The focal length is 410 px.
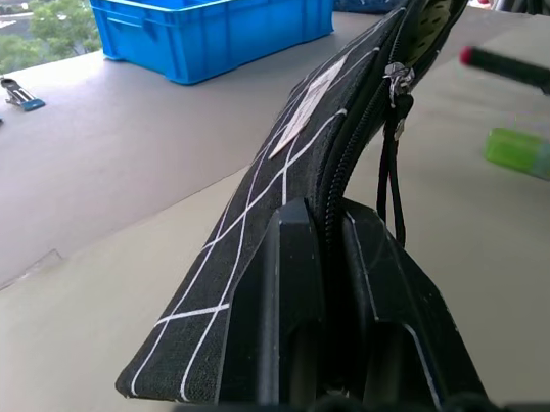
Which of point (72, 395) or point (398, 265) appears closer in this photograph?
point (398, 265)

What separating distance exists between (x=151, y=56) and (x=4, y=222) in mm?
292

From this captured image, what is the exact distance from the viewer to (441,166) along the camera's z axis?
288mm

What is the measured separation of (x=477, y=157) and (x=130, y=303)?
0.845 feet

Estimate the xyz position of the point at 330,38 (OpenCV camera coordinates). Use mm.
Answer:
(83, -252, 590)

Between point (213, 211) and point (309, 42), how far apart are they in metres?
0.416

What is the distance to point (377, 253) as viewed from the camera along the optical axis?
71 millimetres

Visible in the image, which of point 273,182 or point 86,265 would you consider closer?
point 273,182

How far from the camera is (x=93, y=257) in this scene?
0.742 feet

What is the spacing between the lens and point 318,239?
8.2 centimetres

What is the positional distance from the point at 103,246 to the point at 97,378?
8.3 centimetres

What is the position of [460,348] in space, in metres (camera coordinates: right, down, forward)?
(0.028, 0.022, 0.060)

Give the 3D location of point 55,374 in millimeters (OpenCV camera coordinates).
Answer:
(-92, 71, 171)

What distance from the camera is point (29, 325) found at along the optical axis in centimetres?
19.2

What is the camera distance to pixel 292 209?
3.38 inches

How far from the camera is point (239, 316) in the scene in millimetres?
65

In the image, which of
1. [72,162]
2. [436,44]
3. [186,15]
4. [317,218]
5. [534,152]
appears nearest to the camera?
[317,218]

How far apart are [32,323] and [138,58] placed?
1.304 ft

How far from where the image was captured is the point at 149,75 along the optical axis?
48.5cm

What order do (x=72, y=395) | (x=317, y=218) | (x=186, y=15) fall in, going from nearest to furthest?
(x=317, y=218) → (x=72, y=395) → (x=186, y=15)

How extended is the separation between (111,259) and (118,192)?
66 millimetres

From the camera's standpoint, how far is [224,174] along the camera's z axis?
287 millimetres

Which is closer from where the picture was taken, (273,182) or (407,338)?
(407,338)
